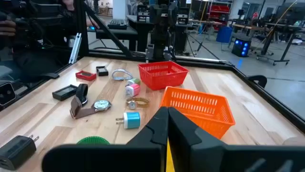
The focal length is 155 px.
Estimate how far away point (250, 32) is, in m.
4.846
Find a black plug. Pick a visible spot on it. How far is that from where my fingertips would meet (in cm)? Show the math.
Where the fingertips would meet: pixel (167, 113), depth: about 10.9 cm
Black plug: pixel (20, 146), depth: about 23.6 cm
Forward = object depth - fingertip depth = 23.6 - 10.9 = 12.7 cm
Right of the fingertips: about -21.5 cm
Down from the fingertips: about 7.3 cm
Total distance = sqrt(forward^2 + right^2 + down^2) = sqrt(12.7^2 + (-21.5)^2 + 7.3^2) = 26.0 cm
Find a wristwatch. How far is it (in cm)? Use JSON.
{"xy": [95, 105], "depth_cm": 38.2}
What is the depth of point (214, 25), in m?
5.446
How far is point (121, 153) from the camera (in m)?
0.035
